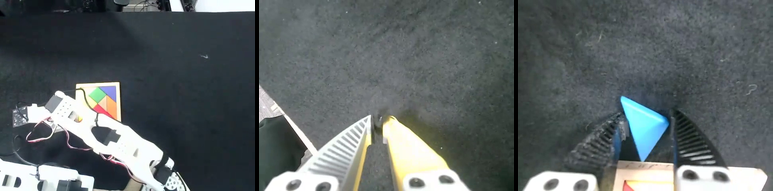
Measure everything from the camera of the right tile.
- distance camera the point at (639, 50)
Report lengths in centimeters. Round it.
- About 11 centimeters.
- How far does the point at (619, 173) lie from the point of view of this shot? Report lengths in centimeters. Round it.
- Depth: 13 centimeters.
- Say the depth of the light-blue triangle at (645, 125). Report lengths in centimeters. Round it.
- That's 12 centimeters.
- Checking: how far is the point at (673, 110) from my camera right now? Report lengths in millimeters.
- 126 millimeters from the camera.
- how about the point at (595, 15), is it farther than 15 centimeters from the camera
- no
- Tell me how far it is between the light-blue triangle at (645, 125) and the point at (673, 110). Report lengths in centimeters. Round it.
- About 2 centimeters apart.
